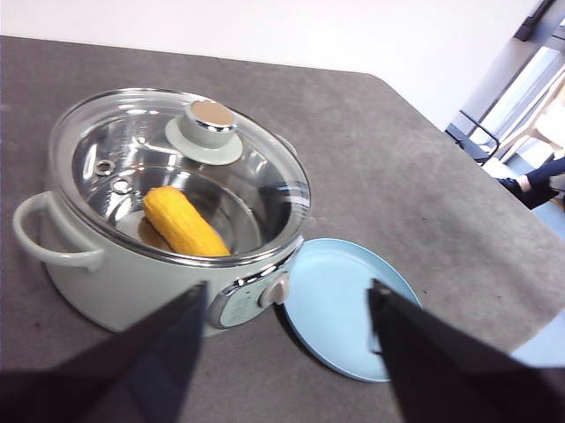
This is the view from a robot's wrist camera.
Operator: closer to camera: the yellow corn at pixel (184, 223) or the steamer at pixel (133, 256)?
Robot: the steamer
Operator: closer to camera: point (460, 280) or point (177, 70)?
Robot: point (460, 280)
Operator: closer to camera: point (499, 299) or point (336, 53)?
Robot: point (499, 299)
Operator: closer to camera: point (45, 36) or point (448, 394)?
Robot: point (448, 394)
Operator: how far is it the steamer at pixel (133, 256) to point (290, 125)
Report lengths in centimeters. A rough figure will do. Say it as you would aloud.
Robot: fifty-five centimetres
Operator: Tell me how far it is between the yellow corn at pixel (184, 223) and point (177, 70). Report lengths in centimeters. A rough figure will do. Say it as you would aloud.
Robot: fifty centimetres
